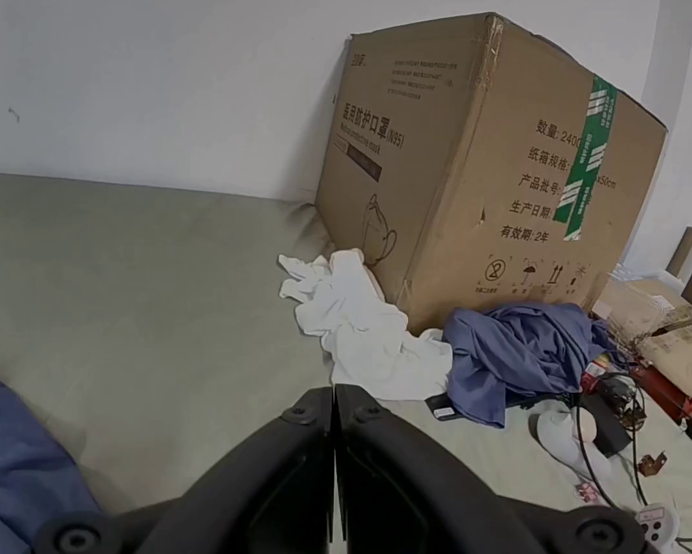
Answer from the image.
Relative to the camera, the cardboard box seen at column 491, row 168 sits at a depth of 0.46 m.
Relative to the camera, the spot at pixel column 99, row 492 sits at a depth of 0.25 m.
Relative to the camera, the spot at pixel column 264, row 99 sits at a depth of 0.88 m.
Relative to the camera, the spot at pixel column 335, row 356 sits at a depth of 0.48 m.
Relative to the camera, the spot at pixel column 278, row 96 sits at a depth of 0.88 m.
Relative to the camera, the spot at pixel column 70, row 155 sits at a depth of 0.79 m.
